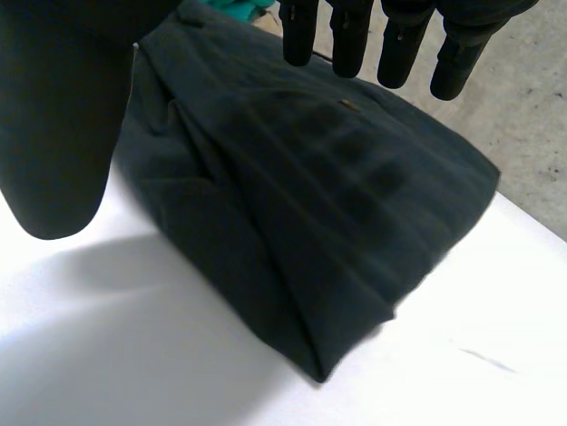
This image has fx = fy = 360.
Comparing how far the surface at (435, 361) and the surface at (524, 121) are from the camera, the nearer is the surface at (435, 361).
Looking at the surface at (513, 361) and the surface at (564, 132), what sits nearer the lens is the surface at (513, 361).
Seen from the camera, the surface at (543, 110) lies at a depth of fifty-seven centimetres.
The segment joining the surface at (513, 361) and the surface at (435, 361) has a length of seven centimetres.
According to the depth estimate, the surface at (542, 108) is fifty-seven centimetres from the camera.
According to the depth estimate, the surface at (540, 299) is thirty-one centimetres from the camera.
